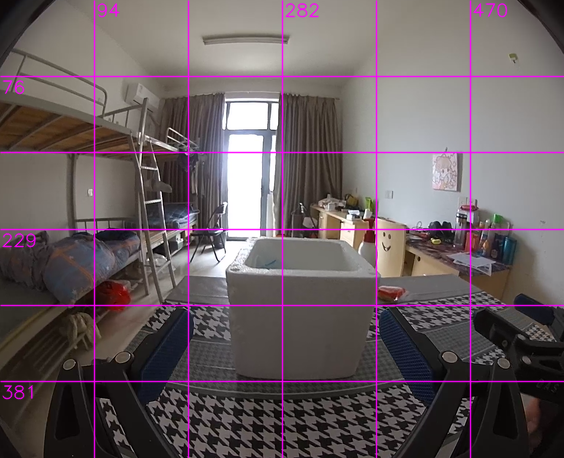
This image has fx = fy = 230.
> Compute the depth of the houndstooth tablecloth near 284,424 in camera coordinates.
0.18 m
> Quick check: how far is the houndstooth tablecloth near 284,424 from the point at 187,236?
3.44 m
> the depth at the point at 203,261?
2.92 m
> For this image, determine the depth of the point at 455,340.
0.30 m
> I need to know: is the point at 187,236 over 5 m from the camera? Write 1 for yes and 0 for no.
0
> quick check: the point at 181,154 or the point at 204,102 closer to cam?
the point at 181,154
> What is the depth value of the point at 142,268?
1.79 m
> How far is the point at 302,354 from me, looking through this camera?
0.25 m
